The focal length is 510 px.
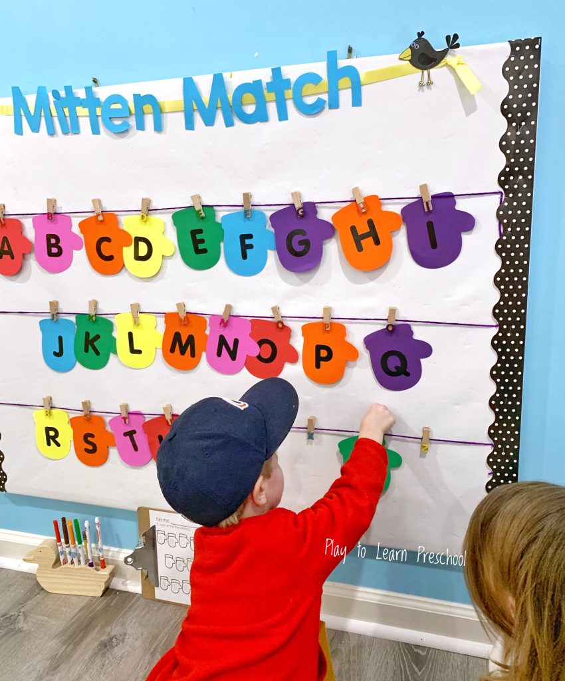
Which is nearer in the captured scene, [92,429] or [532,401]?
[532,401]

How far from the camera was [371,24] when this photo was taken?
35.7 inches

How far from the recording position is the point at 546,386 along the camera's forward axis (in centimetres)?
96

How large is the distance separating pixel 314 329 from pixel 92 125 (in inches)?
24.7

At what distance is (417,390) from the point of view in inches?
39.4

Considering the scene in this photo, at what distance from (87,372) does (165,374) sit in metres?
0.21

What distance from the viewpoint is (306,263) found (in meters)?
1.00

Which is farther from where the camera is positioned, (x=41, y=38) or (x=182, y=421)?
(x=41, y=38)

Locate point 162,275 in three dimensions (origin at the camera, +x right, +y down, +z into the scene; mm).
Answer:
(-258, -139, 1107)

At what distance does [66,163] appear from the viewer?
1.11m

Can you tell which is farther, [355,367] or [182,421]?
[355,367]

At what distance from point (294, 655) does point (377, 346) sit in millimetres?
542

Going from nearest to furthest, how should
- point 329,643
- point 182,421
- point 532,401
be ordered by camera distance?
point 182,421, point 532,401, point 329,643

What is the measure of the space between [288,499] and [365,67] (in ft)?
2.85

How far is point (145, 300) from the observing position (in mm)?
1130

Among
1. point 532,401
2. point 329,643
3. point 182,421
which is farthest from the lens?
point 329,643

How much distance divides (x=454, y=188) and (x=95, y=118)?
2.41 feet

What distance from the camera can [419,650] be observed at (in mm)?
1130

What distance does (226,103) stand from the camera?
0.98m

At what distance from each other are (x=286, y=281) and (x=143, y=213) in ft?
1.10

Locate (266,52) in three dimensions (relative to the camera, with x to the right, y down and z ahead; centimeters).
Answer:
(-3, -54, 97)

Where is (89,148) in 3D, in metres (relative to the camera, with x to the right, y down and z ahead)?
(-0.41, -0.41, 1.09)

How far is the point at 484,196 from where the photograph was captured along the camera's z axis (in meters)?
0.89
